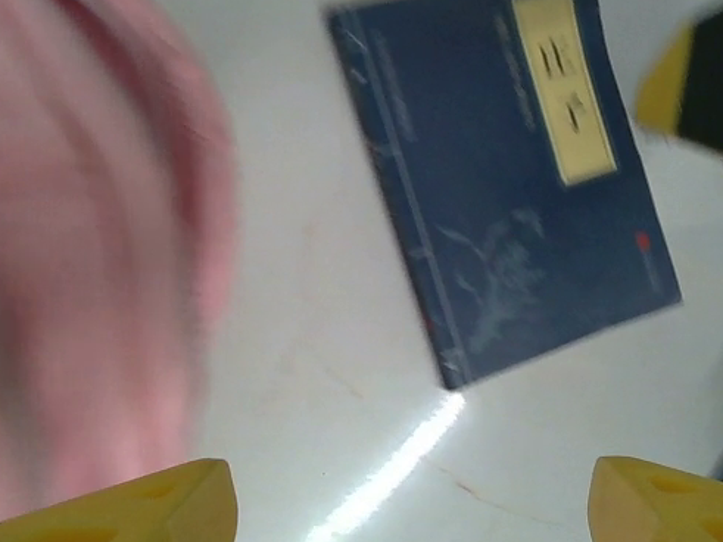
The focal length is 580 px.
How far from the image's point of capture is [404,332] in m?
0.27

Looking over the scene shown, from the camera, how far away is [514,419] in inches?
11.40

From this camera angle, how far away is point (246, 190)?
0.25 meters

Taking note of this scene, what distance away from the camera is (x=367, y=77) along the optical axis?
264 millimetres

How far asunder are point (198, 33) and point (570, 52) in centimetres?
17.4

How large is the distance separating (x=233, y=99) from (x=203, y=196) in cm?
8.8

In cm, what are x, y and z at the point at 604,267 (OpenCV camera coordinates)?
(12.2, -0.2, 28.2)

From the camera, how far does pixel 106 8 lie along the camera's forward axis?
16.7cm

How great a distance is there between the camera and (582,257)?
28.1 centimetres

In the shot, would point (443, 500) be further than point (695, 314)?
No

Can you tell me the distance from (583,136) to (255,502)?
22.8 cm

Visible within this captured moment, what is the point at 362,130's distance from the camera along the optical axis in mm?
270

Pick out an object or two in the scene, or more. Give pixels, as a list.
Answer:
- bag [64,212]

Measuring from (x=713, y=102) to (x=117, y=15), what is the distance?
17.2 centimetres

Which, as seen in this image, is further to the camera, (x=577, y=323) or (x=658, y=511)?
(x=577, y=323)

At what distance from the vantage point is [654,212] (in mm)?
284

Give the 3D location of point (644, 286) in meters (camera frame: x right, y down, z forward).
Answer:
(0.143, 0.008, 0.283)
